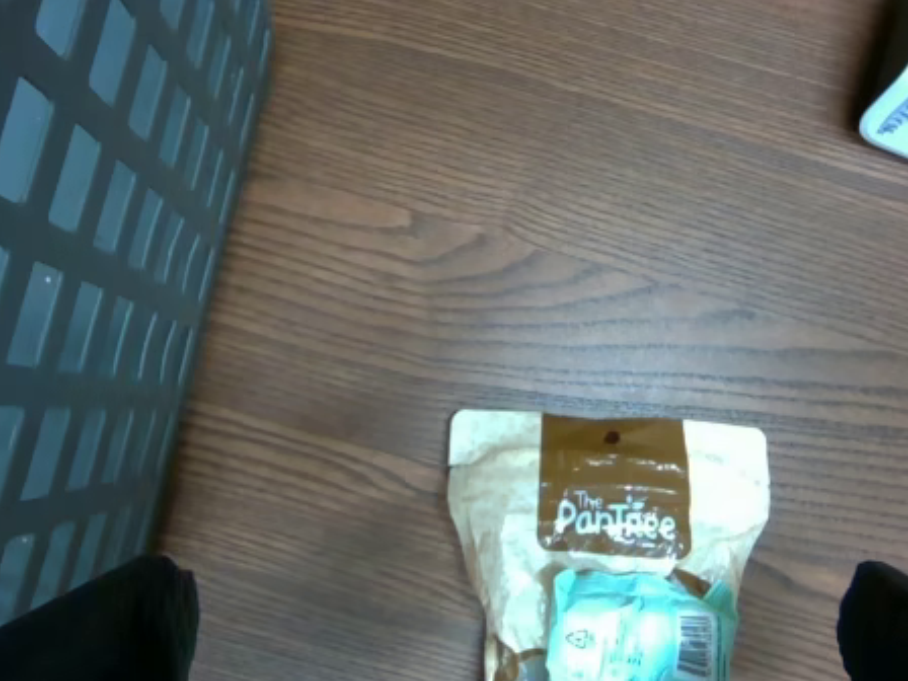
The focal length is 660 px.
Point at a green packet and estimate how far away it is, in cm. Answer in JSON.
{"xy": [639, 643], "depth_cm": 27.1}
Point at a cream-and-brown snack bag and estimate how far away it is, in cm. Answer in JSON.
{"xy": [613, 503], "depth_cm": 29.7}
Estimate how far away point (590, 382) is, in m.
0.34
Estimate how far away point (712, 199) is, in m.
0.35
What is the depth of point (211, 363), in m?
0.33
